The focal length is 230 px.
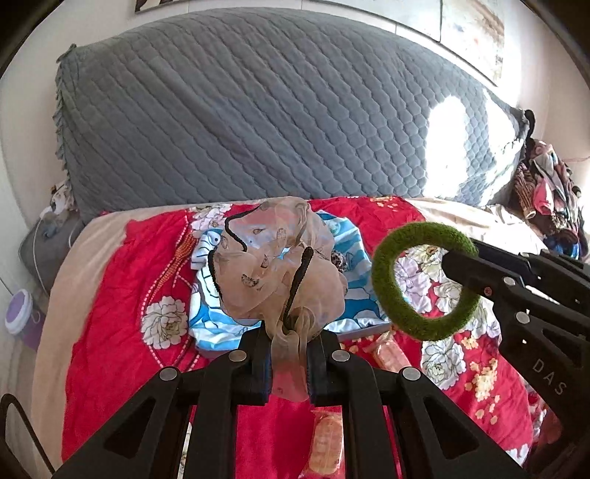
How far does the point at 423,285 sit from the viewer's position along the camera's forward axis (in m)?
0.407

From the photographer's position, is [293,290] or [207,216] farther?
[207,216]

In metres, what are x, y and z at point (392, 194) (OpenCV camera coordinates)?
(0.354, -0.195, 0.730)

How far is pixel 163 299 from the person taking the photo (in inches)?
13.85

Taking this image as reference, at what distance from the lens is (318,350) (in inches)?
3.20

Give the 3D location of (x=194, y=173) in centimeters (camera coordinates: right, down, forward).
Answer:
(-27.4, -21.4, 57.3)

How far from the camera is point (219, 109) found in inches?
19.20

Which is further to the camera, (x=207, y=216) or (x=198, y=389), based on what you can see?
(x=207, y=216)

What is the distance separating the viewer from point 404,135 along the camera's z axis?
606 millimetres

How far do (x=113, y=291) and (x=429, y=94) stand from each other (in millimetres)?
1020

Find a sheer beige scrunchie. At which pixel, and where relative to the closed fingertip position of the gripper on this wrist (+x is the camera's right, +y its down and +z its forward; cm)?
[280, 273], offset (-0.4, -2.5, -3.5)

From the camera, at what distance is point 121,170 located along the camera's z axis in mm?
499

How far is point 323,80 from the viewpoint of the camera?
48.4 cm

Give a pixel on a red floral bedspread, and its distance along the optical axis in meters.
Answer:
(122,302), 0.328 meters

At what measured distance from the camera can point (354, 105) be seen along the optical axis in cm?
54.0

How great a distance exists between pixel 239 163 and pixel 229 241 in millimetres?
550

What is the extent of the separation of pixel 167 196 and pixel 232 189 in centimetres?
20.2

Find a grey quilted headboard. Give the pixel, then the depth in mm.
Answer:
[258, 111], 512 mm

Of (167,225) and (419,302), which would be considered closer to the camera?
(419,302)

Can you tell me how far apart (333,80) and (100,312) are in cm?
76.8
